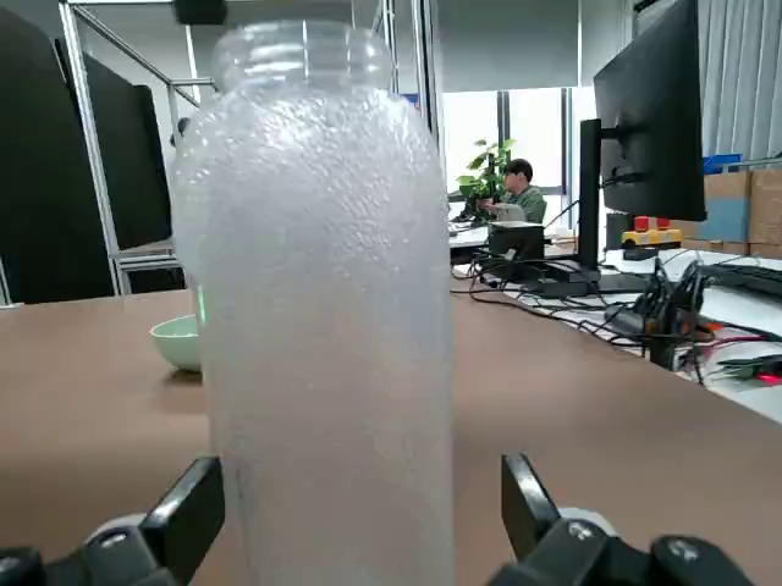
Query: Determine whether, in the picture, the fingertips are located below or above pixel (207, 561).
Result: Above
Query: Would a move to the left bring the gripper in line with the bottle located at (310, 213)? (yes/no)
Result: Yes
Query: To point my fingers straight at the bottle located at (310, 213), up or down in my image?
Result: up
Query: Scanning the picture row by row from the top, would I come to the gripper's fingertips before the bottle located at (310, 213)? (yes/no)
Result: No
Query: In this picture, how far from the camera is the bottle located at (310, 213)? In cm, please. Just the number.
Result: 12.6
